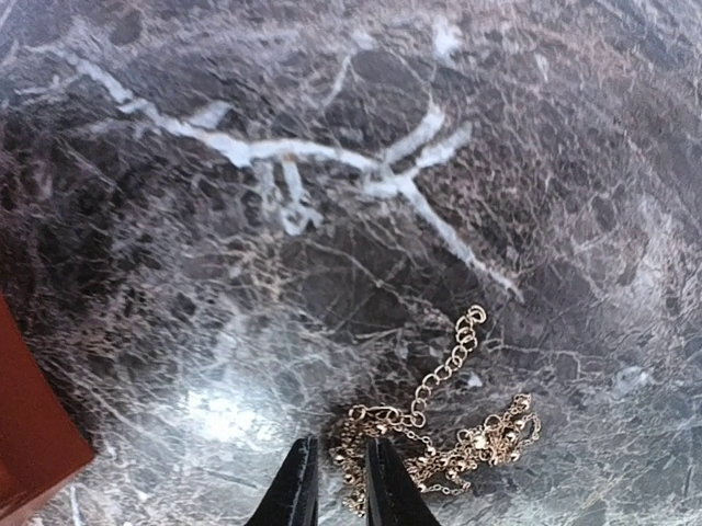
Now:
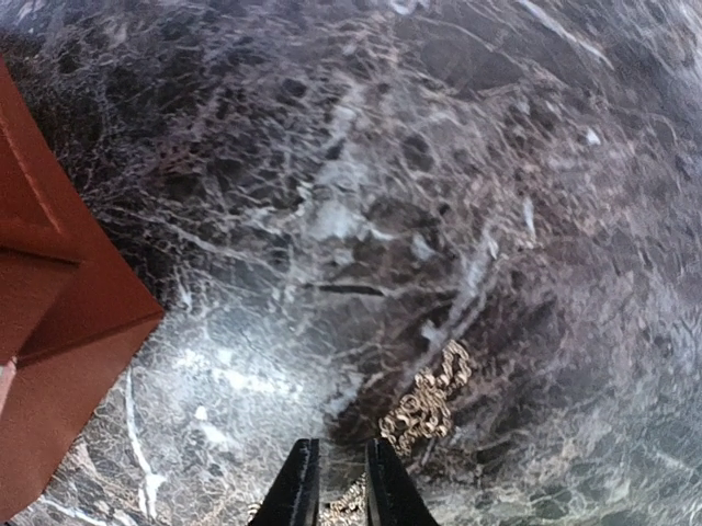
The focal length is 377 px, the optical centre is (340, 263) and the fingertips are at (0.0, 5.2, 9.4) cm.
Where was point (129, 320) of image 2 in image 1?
[69, 470]
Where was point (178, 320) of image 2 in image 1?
[106, 463]
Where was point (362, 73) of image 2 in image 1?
[244, 302]
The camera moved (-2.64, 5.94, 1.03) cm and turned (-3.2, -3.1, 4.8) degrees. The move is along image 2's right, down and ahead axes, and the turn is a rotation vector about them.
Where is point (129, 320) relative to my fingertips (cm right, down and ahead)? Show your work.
In image 1: (69, 470)
Lens distortion: too large to triangulate
Depth ≈ 9.2 cm
Right of the camera ≈ -5.8 cm
Down from the camera ≈ 1.6 cm
Offset = (right, down, depth) - fingertips = (-5.8, 1.6, 9.2) - (0.0, 5.2, 9.4) = (-5.8, -3.6, -0.2) cm
Would closing now pinch that exact spot? no
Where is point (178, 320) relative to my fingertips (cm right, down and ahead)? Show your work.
In image 1: (106, 463)
Lens distortion: too large to triangulate
Depth ≈ 11.0 cm
Right of the camera ≈ -5.1 cm
Down from the camera ≈ 1.8 cm
Offset = (right, down, depth) - fingertips = (-5.1, 1.8, 11.0) - (0.0, 5.2, 9.4) = (-5.1, -3.4, 1.6) cm
Would closing now pinch that exact spot? no
